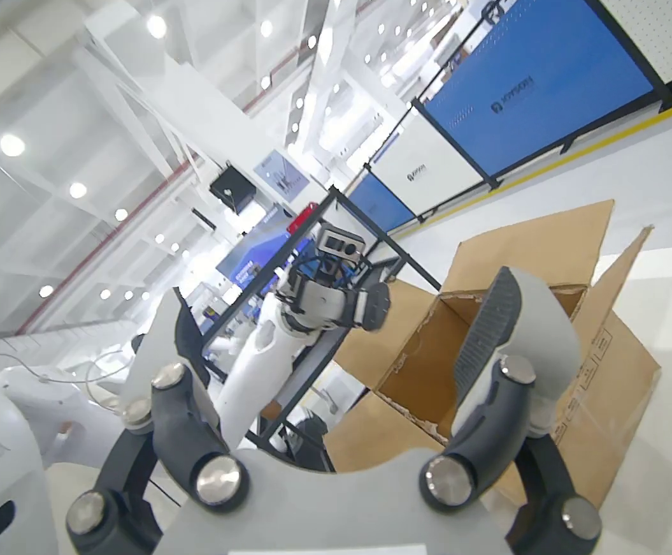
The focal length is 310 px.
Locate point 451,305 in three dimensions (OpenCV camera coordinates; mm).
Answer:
(224, 65, 604)

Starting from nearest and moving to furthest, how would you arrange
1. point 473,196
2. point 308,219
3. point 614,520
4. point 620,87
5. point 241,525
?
point 241,525 → point 614,520 → point 308,219 → point 620,87 → point 473,196

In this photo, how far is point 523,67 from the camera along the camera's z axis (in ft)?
6.168

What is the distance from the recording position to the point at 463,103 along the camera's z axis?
93.79 inches

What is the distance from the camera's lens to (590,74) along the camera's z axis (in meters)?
1.668

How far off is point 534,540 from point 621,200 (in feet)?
6.368

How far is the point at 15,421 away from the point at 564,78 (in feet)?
8.973

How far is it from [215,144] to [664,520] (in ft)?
14.350

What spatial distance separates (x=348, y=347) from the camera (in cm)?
64.5

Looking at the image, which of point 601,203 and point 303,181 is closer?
point 601,203

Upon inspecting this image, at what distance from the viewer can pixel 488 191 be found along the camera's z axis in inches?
113.33

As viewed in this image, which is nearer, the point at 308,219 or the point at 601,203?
the point at 601,203

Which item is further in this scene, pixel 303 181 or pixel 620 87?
pixel 303 181

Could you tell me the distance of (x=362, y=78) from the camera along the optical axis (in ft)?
15.999

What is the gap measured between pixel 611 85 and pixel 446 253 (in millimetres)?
1583

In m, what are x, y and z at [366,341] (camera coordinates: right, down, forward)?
(0.059, 0.137, 0.629)

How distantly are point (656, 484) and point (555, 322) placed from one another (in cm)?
39.1

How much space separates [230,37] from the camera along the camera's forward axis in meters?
4.072

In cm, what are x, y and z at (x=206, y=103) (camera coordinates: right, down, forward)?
(-163.0, -212.8, 371.5)

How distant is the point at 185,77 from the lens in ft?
11.987

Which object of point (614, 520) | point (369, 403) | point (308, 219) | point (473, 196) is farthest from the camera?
point (473, 196)

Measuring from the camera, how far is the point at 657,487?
0.279 meters

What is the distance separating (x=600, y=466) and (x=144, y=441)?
44.5 centimetres
